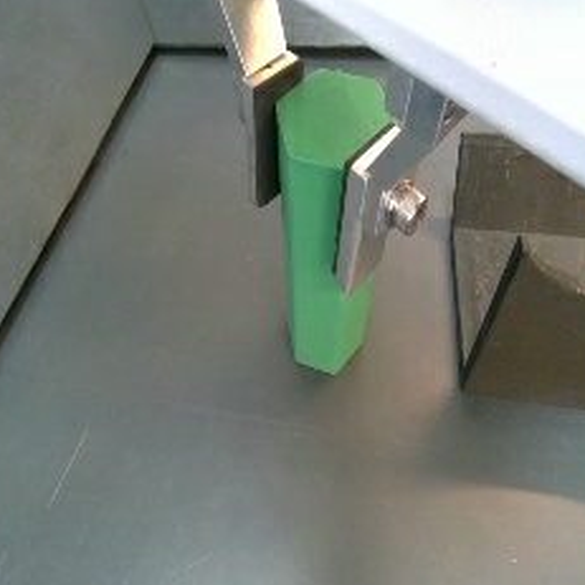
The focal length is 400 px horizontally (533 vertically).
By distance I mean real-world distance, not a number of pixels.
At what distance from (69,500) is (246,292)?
116mm

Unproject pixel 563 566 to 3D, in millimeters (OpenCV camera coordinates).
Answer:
(106, 80, 153)

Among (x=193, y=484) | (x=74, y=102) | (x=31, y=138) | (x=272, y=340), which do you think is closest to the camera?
(x=193, y=484)

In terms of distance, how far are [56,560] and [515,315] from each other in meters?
0.20

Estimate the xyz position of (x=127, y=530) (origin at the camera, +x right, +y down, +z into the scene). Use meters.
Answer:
(-0.072, 0.078, 0.170)

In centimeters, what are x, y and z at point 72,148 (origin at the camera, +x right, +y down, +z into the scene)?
(-15.6, -7.7, 27.8)

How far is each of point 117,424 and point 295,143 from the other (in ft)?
0.46

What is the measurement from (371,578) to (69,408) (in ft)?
0.52

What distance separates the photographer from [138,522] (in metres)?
0.17

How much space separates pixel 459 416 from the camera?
0.604 ft

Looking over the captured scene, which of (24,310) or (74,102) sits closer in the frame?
(24,310)

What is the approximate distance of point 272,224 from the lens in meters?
0.25

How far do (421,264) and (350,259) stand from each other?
11.2 centimetres

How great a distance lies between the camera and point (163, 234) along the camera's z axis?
0.834ft

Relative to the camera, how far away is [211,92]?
32.6cm

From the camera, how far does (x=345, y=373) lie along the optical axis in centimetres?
19.9

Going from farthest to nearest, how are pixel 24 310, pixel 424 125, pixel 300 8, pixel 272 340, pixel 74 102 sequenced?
pixel 300 8
pixel 74 102
pixel 24 310
pixel 272 340
pixel 424 125

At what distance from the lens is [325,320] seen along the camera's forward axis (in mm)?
173

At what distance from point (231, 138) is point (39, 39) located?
0.14m

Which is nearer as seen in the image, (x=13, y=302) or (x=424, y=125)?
(x=424, y=125)

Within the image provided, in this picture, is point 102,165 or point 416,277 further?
point 102,165

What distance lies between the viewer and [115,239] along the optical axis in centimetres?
25.5

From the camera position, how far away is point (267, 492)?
174 millimetres
